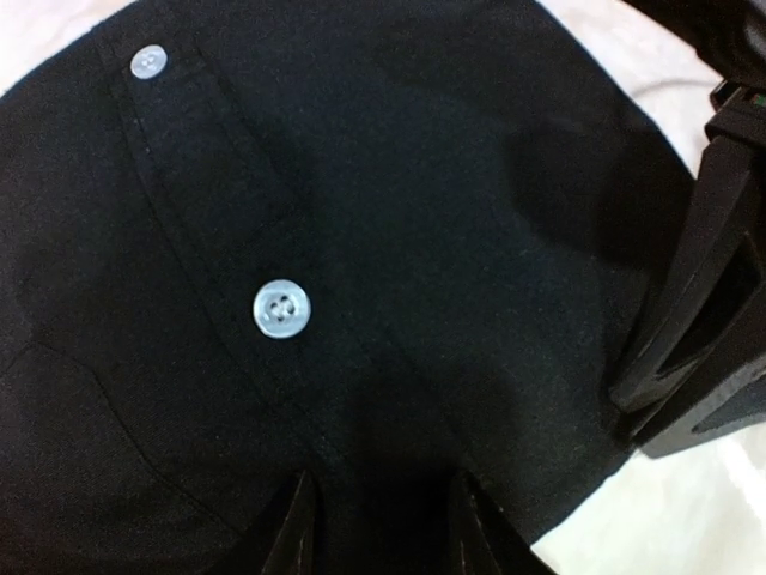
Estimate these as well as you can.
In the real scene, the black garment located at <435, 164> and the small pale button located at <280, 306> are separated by 6 cm, point to point.
